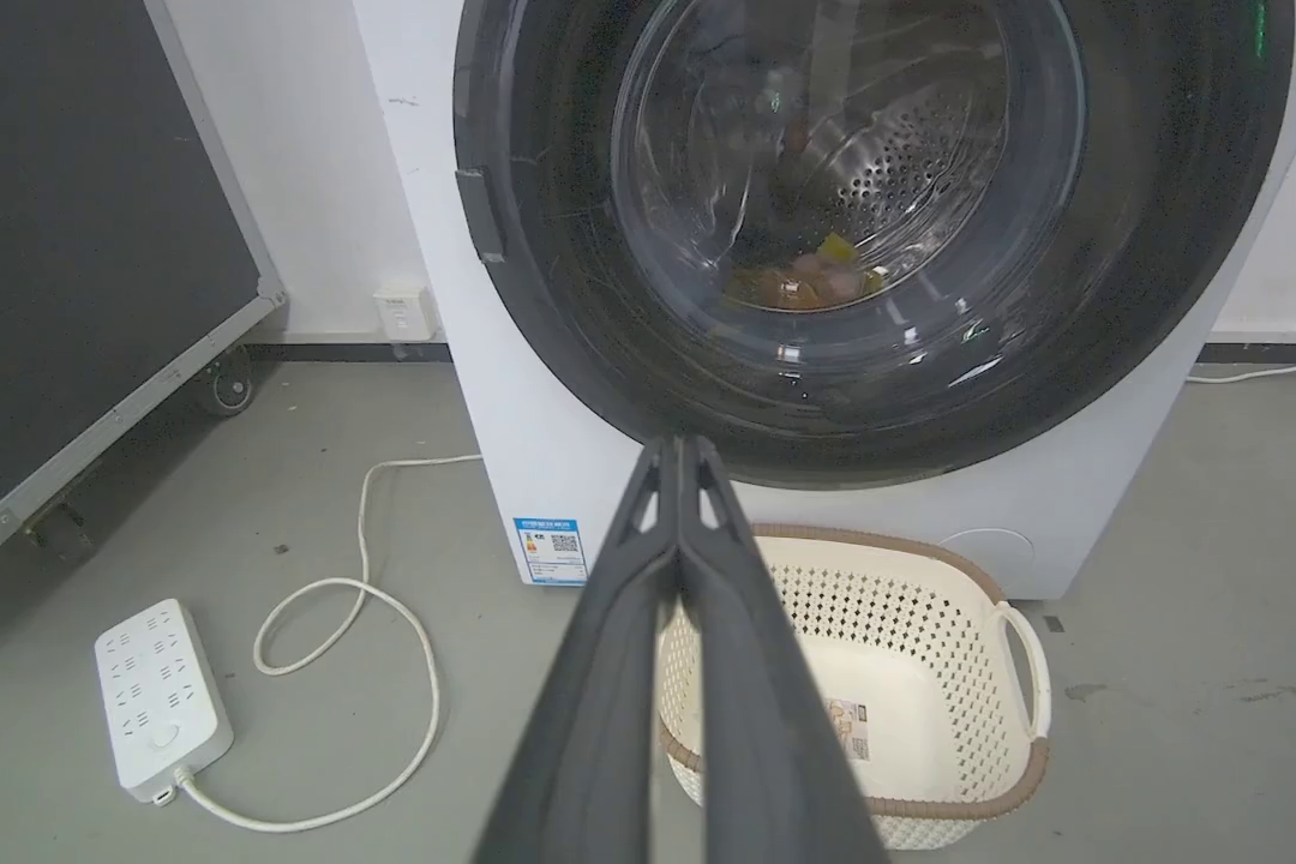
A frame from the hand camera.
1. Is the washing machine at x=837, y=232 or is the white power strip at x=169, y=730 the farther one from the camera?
white power strip
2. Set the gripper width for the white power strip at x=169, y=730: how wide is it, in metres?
0.110
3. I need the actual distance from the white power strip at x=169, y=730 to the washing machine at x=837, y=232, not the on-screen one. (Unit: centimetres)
79.9
